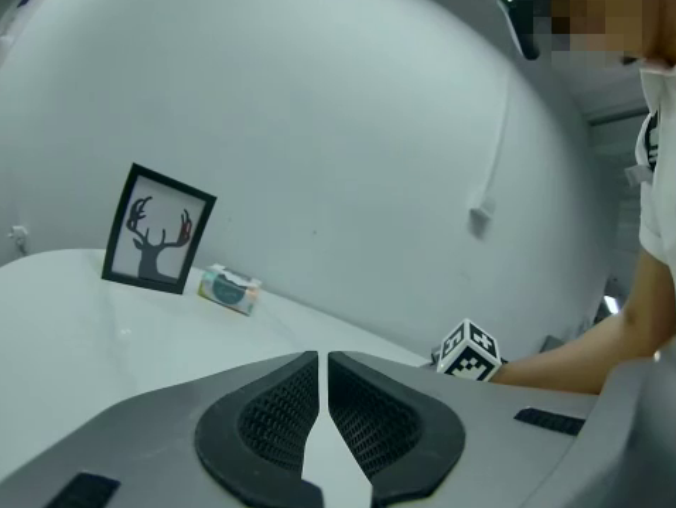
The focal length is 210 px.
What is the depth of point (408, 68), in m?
0.60
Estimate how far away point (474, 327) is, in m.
0.27
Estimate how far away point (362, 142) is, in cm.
61.2
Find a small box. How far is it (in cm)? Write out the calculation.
Location: (231, 289)
Edges: (201, 277), (255, 299)
Apparent size = sqrt((255 - 201)^2 + (299 - 277)^2) = 58 px
Actual size: about 11.9 cm
Depth = focal length * actual size / apparent size = 210 * 11.9 / 58 = 43.1 cm
